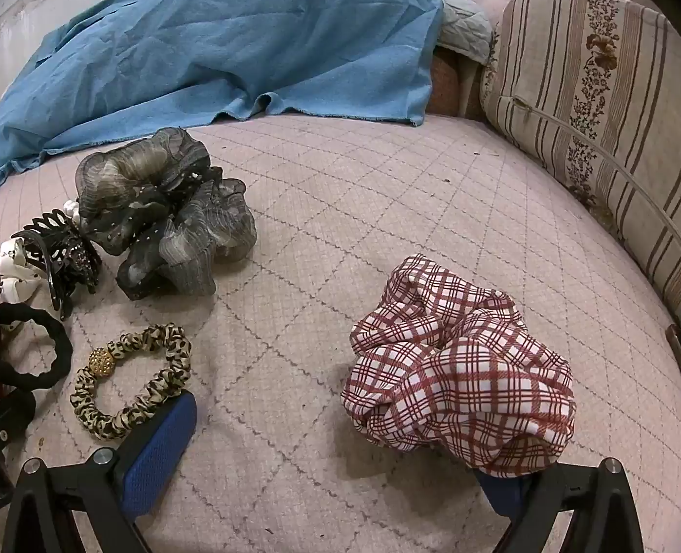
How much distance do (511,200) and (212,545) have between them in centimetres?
31.9

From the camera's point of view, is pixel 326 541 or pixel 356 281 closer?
pixel 326 541

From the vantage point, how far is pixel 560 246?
8.11 inches

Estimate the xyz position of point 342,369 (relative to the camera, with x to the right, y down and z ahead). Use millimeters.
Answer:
(1, 37, 117)

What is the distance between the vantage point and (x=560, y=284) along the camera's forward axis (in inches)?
6.69

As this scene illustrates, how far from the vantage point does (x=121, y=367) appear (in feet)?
0.341

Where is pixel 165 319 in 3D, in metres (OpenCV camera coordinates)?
(-0.083, 0.019, 0.125)

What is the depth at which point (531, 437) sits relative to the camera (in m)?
0.055

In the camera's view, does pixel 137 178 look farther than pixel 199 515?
Yes

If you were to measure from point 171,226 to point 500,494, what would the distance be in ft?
0.533

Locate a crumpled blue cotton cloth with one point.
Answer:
(211,52)

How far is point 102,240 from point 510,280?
23.1 centimetres

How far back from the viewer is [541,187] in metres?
0.294

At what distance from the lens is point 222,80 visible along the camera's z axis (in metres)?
0.352

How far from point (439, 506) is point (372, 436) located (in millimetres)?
39

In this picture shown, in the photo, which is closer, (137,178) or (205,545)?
(205,545)

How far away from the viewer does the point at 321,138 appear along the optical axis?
289 mm

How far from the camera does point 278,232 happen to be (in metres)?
0.175

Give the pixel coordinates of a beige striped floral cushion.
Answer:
[586, 91]
